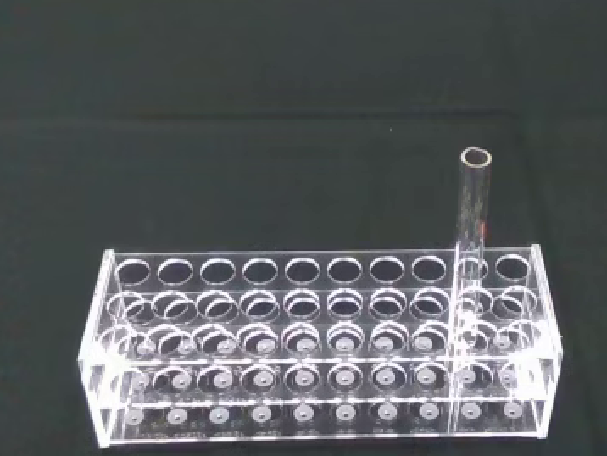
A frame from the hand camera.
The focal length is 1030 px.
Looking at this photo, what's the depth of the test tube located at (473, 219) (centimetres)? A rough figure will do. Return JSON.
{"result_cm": 55}

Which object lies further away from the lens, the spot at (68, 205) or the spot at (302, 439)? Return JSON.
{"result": "spot at (68, 205)"}

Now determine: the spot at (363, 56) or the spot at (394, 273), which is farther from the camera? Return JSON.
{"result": "spot at (363, 56)"}

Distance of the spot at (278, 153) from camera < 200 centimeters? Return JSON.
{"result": true}

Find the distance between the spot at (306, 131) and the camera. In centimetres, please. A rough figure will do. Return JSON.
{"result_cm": 79}

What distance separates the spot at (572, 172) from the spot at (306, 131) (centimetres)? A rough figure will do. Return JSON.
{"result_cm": 20}

